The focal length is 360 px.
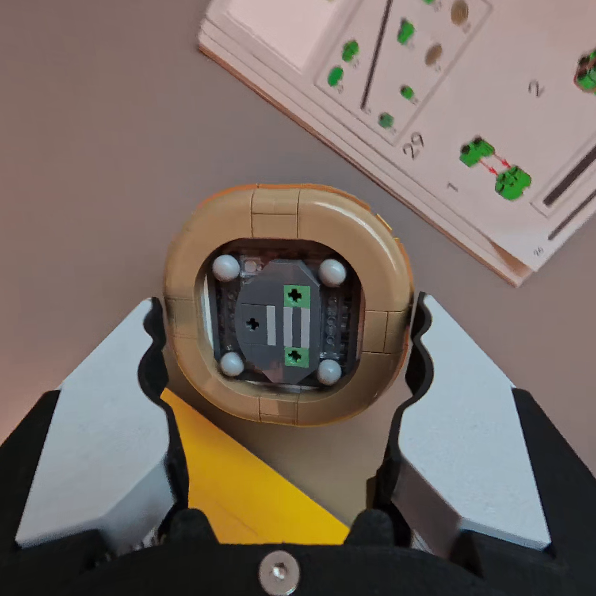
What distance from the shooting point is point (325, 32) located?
0.15 meters

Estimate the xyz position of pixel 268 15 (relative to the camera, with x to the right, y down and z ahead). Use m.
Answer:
(-0.013, -0.113, 0.154)

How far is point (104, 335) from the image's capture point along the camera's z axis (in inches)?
8.36

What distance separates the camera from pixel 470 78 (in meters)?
0.15

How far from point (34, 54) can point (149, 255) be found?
0.10 metres

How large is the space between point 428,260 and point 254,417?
107 millimetres

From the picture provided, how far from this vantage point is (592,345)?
0.552 ft

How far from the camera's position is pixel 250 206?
122 millimetres

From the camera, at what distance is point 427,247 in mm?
169

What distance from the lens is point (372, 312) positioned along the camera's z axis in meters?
0.12

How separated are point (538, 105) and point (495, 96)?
0.02 m

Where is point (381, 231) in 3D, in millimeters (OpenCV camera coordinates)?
(27, -21, 121)

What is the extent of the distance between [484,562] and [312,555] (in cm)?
2.7

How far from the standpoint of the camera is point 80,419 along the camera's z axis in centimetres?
7.6

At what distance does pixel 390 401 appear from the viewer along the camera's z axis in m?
0.19

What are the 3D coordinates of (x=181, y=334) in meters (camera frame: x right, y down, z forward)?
(-0.046, 0.015, 0.138)
